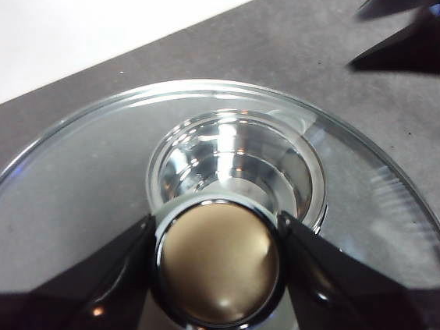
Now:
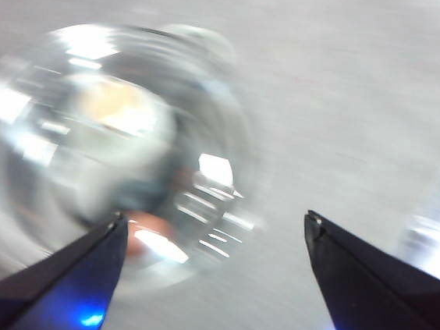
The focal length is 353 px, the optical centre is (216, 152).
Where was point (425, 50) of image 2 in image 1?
out of view
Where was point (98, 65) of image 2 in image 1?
[236, 132]
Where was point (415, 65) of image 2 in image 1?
out of view
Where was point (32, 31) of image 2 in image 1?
[186, 110]
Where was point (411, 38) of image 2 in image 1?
out of view
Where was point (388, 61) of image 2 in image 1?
out of view
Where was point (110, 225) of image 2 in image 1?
on the gripper
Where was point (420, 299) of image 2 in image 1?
on the gripper
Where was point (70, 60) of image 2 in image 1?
[220, 127]
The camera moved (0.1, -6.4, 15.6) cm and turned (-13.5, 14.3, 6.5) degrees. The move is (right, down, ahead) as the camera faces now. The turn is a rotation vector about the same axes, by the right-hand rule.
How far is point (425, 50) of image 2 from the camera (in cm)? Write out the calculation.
Same point in image 1: out of view, so can't triangulate
Depth by eye ~ 58.8 cm
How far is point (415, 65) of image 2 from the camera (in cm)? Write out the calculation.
Same point in image 1: out of view, so can't triangulate
Depth by eye ~ 57.1 cm
